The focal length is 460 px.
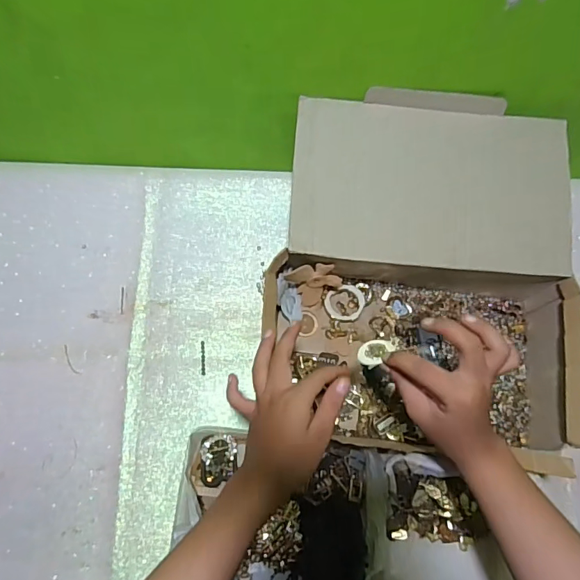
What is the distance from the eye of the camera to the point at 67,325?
0.58 meters

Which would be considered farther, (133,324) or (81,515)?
(133,324)

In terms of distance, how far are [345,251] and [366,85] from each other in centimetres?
18.6

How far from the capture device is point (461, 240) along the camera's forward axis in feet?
1.70

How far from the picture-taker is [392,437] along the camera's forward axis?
0.52 meters

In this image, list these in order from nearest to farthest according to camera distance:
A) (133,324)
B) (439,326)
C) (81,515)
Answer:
(439,326), (81,515), (133,324)

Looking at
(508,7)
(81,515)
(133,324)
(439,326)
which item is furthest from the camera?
(133,324)

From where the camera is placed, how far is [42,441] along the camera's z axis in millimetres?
522

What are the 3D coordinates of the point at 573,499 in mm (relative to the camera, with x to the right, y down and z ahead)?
(332, 247, 530)

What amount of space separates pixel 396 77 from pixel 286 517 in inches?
18.84

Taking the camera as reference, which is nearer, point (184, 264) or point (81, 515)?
point (81, 515)

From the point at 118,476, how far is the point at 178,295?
0.747ft

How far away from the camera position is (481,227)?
1.718ft

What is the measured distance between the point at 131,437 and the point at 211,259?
24.5 centimetres

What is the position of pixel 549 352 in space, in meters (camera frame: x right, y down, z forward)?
(0.302, 0.074, 0.539)

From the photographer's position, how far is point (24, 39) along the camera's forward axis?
479 mm

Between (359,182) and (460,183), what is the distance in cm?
11.4

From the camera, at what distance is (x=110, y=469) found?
51.6 cm

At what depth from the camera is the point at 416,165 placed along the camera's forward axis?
1.770 ft

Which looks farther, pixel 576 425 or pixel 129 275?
pixel 129 275

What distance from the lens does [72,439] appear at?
527mm

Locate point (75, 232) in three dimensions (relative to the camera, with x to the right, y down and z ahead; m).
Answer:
(-0.289, -0.075, 0.625)

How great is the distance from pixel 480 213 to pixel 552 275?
0.345 ft
